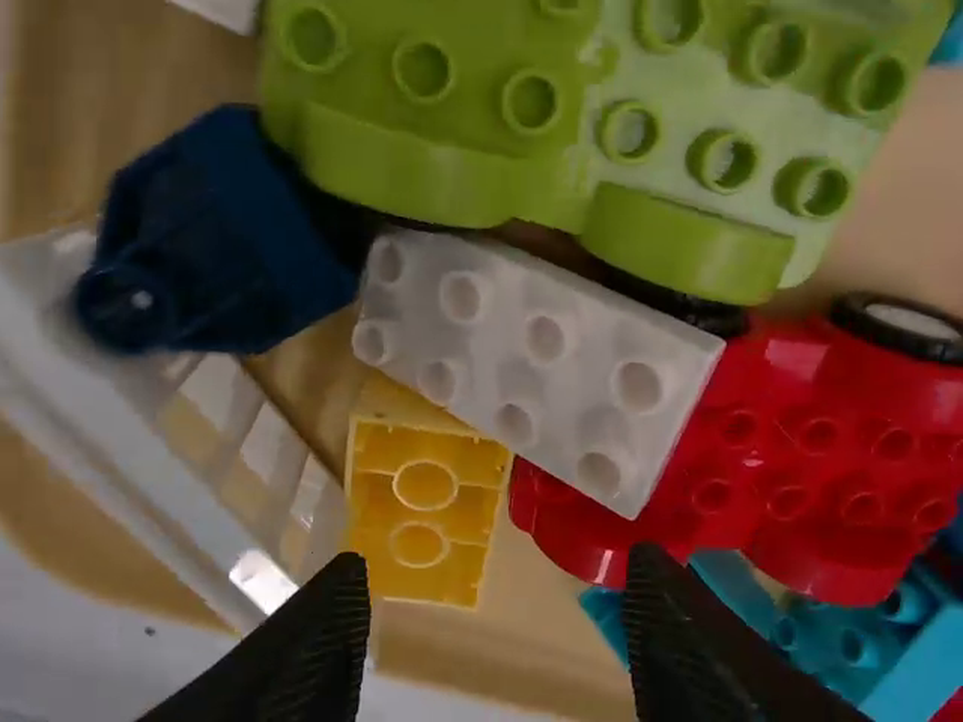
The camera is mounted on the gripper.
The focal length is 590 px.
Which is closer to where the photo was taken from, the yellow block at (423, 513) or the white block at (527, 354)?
the white block
